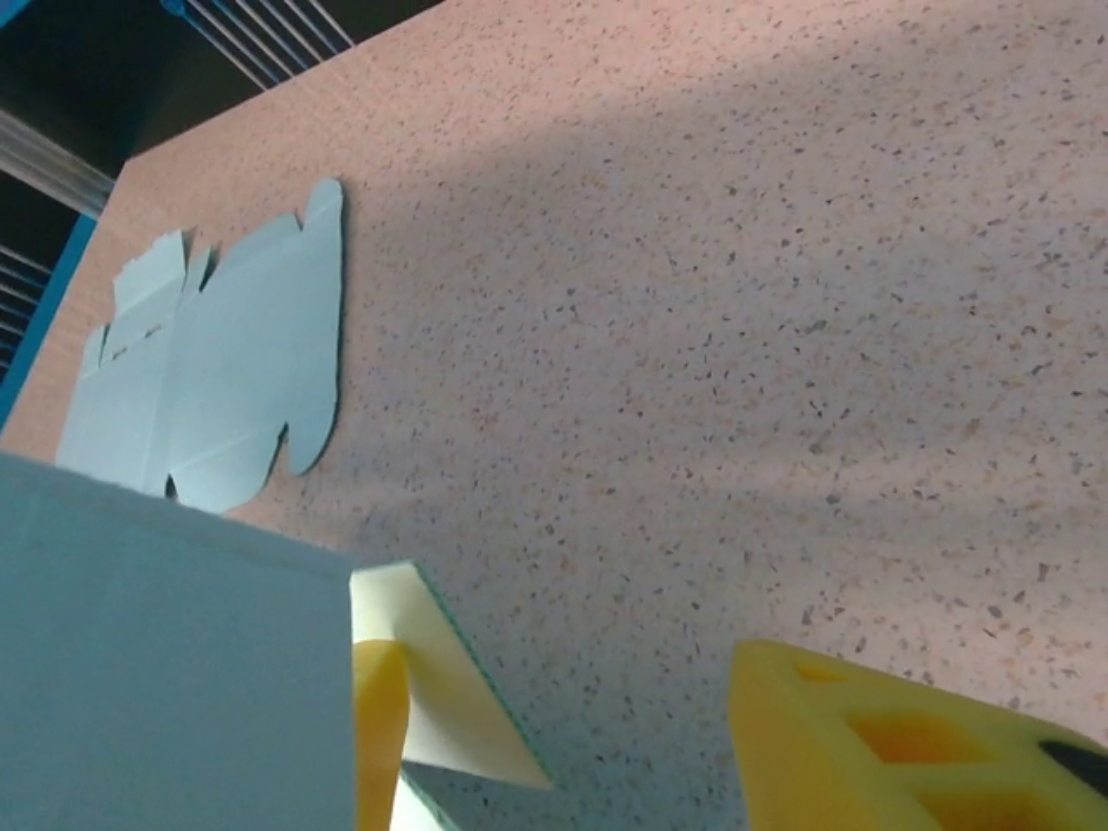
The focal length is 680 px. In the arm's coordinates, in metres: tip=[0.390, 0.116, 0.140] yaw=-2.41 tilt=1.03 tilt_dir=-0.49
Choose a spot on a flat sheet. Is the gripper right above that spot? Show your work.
Flat sheet: pixel (225, 373)
Where the gripper would land: (793, 721)
Gap right in the picture ≈ -0.316 m
Gap up in the picture ≈ 0.214 m
Picture right, in the arm's axes = (cos(yaw), sin(yaw)) = (cos(-2.41), sin(-2.41)) = (-0.744, -0.668)
Picture up, in the arm's axes = (-sin(yaw), cos(yaw)) = (0.668, -0.744)
Move = gap right * picture right + gap up * picture up = -0.316 * (-0.744, -0.668) + 0.214 * (0.668, -0.744) = (0.378, 0.052) m
Goal = tip + move = (0.390, 0.116) + (0.378, 0.052) = (0.768, 0.168) m
Length of the move = sqrt(0.378^2 + 0.052^2) = 0.382 m
Lined up (within 0.02 m)? 0.382 >= 0.02, so no
